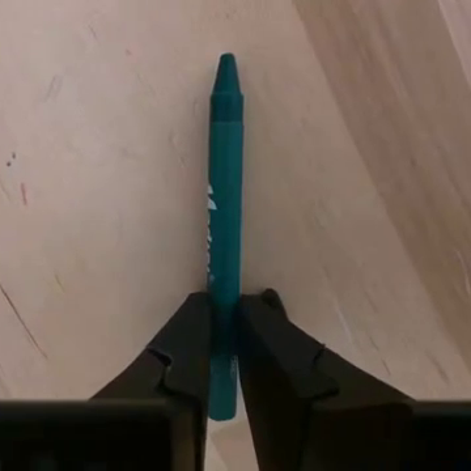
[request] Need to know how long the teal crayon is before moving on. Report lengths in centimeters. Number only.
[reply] 8.6
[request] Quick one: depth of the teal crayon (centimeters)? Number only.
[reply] 9.6
